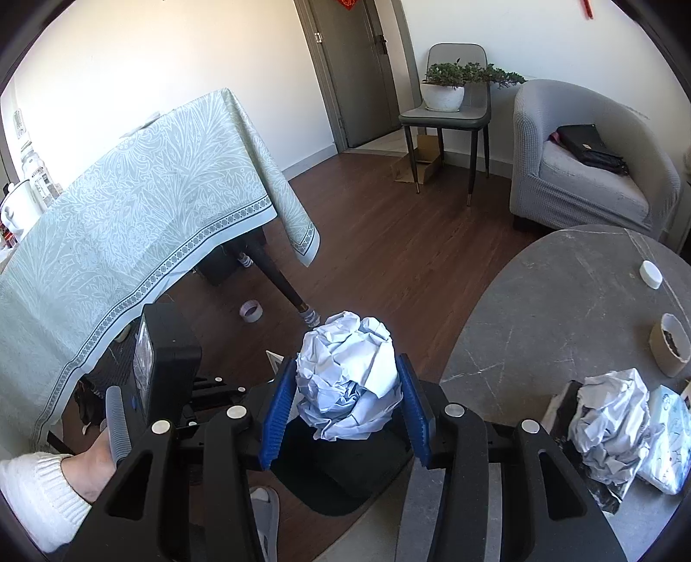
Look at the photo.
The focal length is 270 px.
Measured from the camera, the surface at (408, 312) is 81 cm away.
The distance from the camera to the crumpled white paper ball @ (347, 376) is 10 cm.
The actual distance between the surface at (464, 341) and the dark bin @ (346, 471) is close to 54 cm.
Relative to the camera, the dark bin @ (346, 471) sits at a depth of 52 cm.
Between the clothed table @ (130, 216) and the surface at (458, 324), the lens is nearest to the clothed table @ (130, 216).
